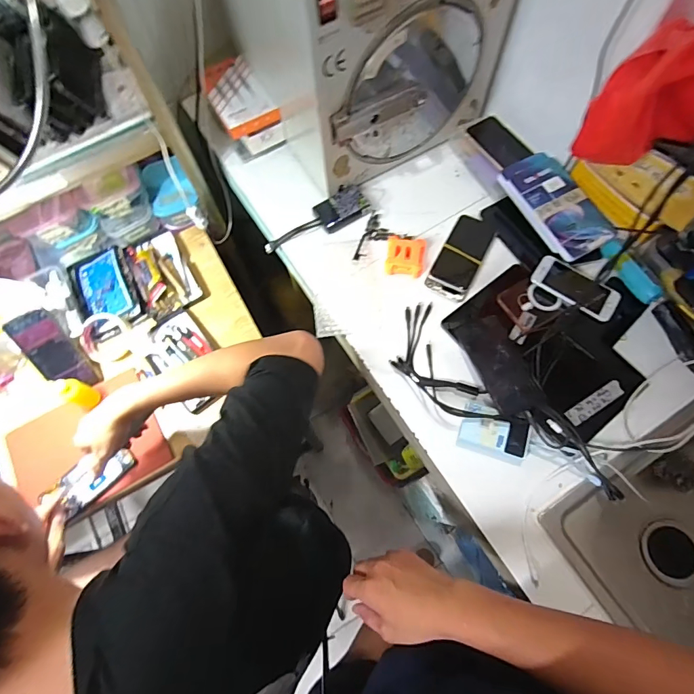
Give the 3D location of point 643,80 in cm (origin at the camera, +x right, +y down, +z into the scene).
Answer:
(32.2, -28.9, 44.9)

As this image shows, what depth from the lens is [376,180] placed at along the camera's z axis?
79.5 cm

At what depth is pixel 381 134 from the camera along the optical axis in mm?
704

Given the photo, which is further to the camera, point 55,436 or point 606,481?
point 55,436

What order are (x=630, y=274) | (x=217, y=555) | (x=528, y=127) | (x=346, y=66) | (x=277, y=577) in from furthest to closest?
(x=528, y=127) → (x=630, y=274) → (x=346, y=66) → (x=277, y=577) → (x=217, y=555)

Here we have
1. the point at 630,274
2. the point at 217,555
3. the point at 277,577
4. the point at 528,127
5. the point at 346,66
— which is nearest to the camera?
the point at 217,555

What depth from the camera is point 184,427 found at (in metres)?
0.764

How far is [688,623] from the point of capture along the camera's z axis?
0.658 metres

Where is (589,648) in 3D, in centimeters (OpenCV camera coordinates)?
(21.1, 26.2, 35.9)

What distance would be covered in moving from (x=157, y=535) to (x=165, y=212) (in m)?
0.746

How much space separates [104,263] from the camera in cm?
83.6

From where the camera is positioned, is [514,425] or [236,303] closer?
[514,425]

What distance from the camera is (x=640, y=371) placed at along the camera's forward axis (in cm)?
64.2

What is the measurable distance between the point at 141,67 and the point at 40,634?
0.705m

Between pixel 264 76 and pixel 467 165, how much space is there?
41.4cm

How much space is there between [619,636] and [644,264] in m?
0.557

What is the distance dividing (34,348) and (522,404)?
81.7 cm

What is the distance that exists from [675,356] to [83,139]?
3.286ft

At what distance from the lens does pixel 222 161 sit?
2.761ft

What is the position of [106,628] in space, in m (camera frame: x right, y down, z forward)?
(-0.205, 0.239, 0.351)

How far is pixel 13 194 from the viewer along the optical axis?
0.635 m

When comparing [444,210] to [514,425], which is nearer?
[514,425]

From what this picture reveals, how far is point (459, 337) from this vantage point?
2.221 ft
